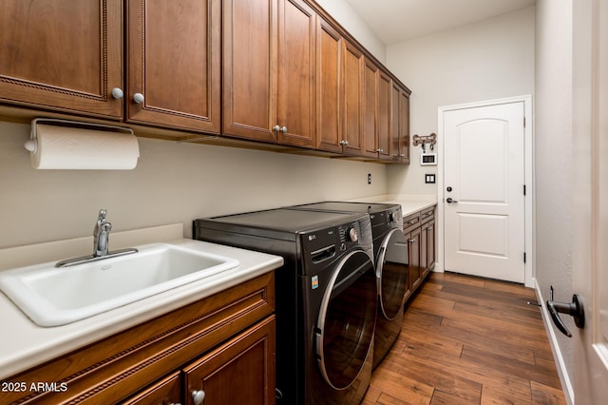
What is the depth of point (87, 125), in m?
1.007
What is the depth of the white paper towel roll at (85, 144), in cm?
101.2
